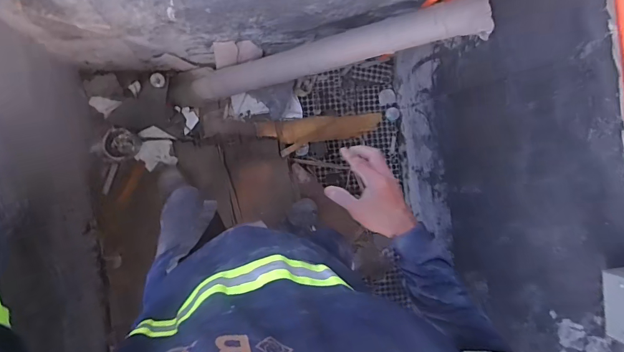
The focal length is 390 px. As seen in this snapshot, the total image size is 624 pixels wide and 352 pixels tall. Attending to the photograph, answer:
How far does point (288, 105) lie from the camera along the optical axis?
4.896 ft

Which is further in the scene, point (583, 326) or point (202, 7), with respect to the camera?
point (202, 7)

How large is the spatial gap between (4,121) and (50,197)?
0.241 metres

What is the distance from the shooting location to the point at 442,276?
52.8 centimetres

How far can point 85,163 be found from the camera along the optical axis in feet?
4.237

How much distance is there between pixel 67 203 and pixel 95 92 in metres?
0.431

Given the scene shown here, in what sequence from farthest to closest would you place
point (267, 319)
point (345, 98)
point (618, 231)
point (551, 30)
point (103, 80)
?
point (345, 98) → point (103, 80) → point (551, 30) → point (618, 231) → point (267, 319)

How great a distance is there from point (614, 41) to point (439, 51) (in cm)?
61.0

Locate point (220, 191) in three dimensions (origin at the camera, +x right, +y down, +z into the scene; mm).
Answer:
(-341, 59, 1428)

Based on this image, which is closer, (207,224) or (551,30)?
(207,224)

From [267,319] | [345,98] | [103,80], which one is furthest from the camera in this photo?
[345,98]

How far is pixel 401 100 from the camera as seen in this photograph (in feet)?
5.141

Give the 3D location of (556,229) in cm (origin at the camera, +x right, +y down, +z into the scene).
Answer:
(52.6, 11.6, 84.8)

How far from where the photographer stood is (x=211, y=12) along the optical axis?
3.267ft

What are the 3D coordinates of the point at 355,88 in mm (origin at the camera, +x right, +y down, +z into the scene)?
(179, -358, 1588)

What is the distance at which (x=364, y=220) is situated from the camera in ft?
1.874

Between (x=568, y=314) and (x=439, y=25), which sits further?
(x=439, y=25)

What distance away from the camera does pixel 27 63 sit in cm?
99.2

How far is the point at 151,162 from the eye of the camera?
55.71 inches

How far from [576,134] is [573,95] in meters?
0.077

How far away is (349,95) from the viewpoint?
5.209 feet

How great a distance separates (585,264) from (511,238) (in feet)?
0.693

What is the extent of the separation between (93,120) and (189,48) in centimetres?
43.2
